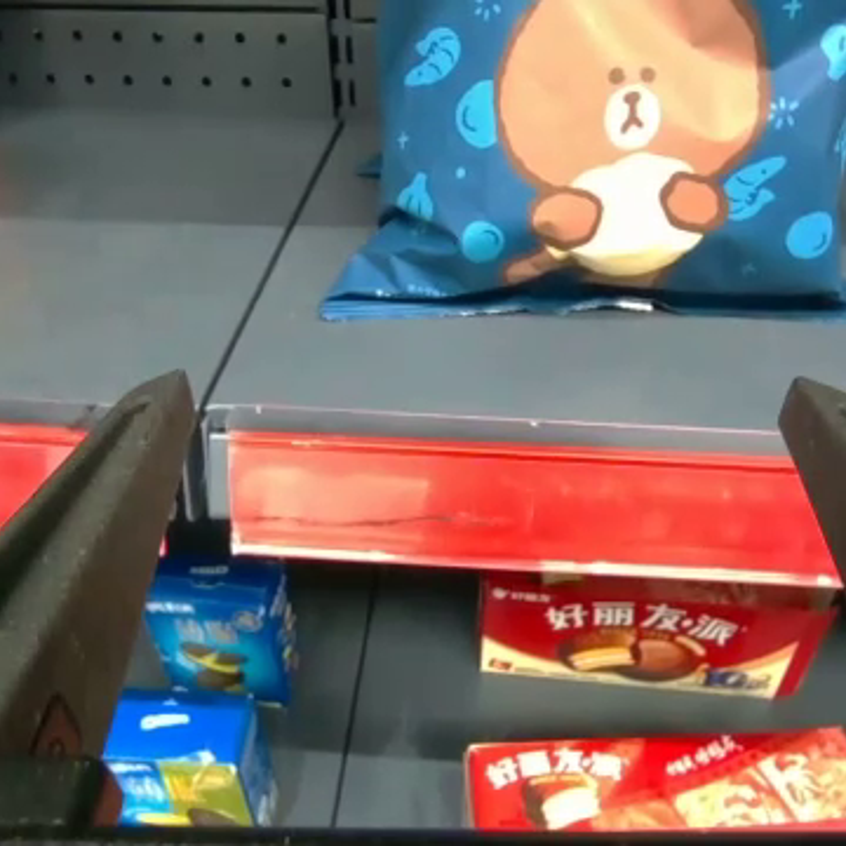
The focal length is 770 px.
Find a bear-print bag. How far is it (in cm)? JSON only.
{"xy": [621, 130], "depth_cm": 27.9}
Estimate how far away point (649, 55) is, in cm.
27.0
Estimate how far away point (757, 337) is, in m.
0.292
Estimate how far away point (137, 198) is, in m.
0.388
